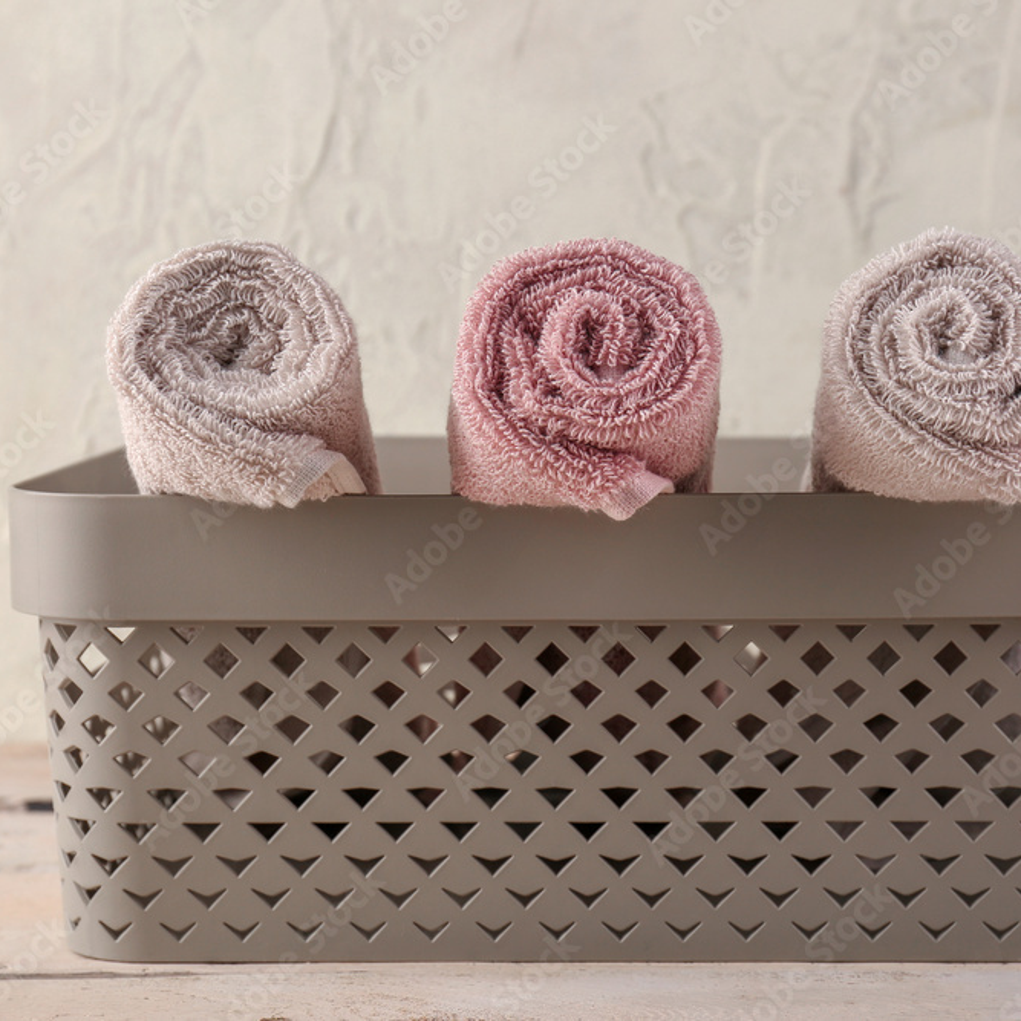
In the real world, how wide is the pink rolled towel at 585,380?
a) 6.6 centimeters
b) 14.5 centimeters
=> a
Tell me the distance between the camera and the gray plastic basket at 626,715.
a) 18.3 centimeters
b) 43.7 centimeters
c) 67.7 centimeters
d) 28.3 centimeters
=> b
